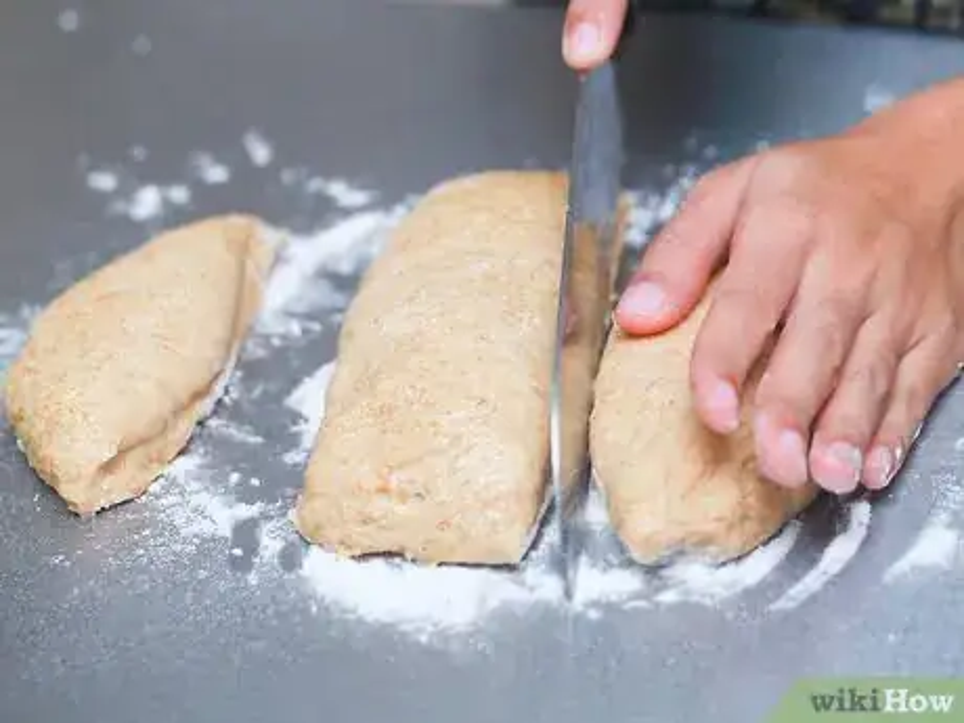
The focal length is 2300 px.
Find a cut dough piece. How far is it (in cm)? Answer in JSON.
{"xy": [449, 382], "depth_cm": 80.7}
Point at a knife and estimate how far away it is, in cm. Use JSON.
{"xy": [583, 292], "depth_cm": 82.5}
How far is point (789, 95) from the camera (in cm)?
96.6
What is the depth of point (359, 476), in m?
0.788
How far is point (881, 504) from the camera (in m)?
0.797
